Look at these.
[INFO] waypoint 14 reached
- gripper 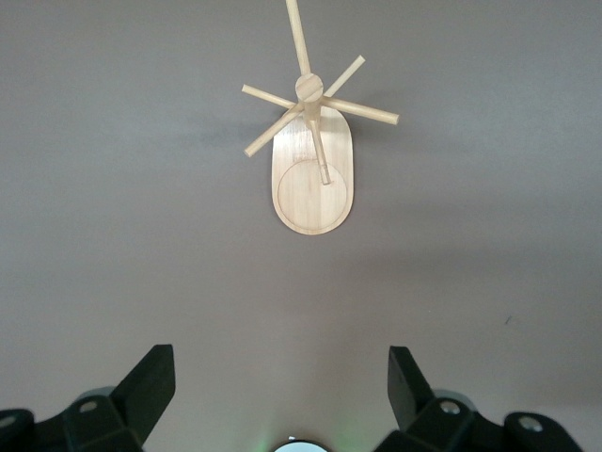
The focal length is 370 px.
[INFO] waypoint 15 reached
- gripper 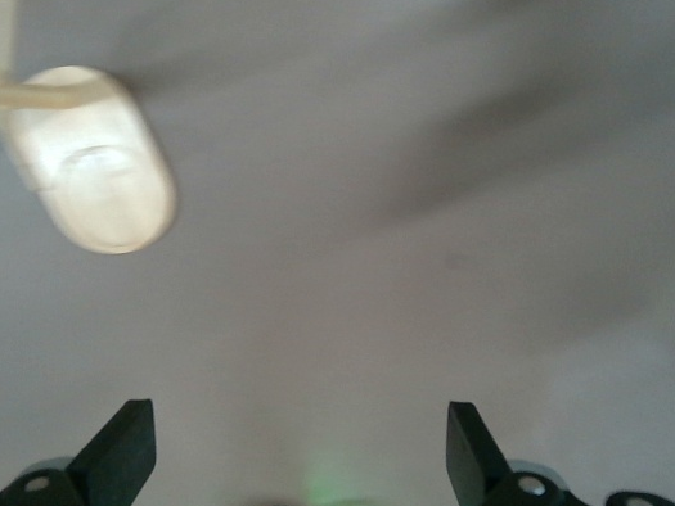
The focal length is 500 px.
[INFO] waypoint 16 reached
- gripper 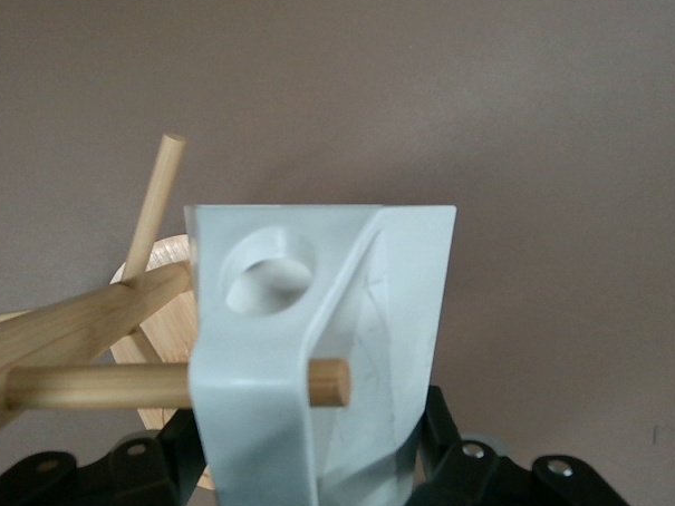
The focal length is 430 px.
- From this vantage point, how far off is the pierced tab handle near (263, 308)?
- 4.3 inches
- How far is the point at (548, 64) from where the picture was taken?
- 15.7 inches
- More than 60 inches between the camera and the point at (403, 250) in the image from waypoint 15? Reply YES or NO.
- NO
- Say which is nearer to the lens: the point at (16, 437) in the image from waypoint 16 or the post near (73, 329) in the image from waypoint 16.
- The post near (73, 329) in the image from waypoint 16
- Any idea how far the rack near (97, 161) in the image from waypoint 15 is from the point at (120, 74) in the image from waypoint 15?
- 4.0 inches
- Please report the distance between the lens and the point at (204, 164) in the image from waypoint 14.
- 24.7 inches
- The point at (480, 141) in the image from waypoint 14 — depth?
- 23.9 inches
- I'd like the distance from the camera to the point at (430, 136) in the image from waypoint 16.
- 15.0 inches
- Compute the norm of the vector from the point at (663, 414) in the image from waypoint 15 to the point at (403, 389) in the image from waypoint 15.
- 15.6 inches
